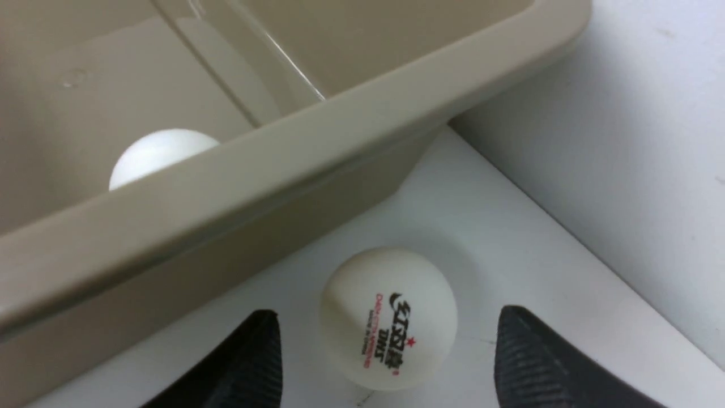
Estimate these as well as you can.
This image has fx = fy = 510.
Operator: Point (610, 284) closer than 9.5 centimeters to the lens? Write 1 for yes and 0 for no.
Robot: 0
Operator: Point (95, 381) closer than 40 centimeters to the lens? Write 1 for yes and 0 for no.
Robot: 1
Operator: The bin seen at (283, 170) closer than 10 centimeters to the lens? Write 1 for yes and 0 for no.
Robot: 1
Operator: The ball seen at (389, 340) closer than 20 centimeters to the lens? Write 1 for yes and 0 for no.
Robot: 1
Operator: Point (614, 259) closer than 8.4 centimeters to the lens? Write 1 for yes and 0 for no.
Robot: 0
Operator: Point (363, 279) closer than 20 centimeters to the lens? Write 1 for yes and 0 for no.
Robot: 1
